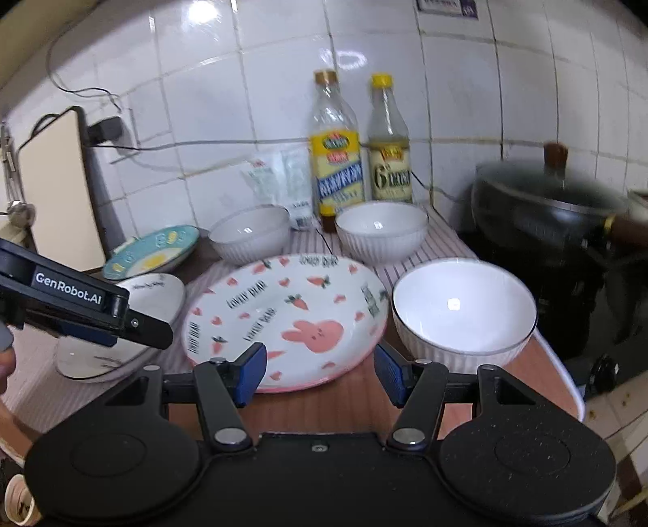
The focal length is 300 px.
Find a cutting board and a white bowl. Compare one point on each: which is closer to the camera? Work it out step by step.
Cutting board: at (68, 200), depth ~ 46.6 cm
White bowl: at (385, 236), depth ~ 32.7 cm
Comparison: 32.7 < 46.6
Closer: white bowl
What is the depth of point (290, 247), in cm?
46.2
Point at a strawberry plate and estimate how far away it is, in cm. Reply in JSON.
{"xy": [318, 311], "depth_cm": 31.4}
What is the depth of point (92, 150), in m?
0.451
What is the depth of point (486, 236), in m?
0.371
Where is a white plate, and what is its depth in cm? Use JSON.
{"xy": [156, 295], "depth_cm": 37.6}
